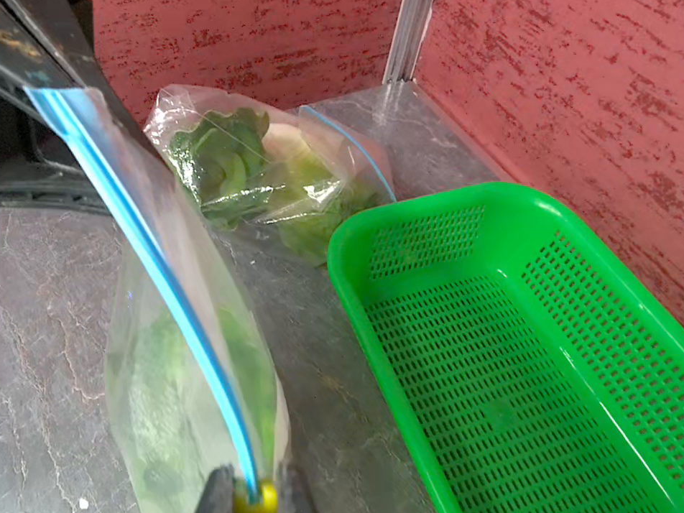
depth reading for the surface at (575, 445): 19.8 inches
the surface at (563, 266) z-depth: 21.6 inches
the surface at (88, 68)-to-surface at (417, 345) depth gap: 16.2 inches
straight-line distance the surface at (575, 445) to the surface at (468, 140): 16.1 inches
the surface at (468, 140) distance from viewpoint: 29.8 inches
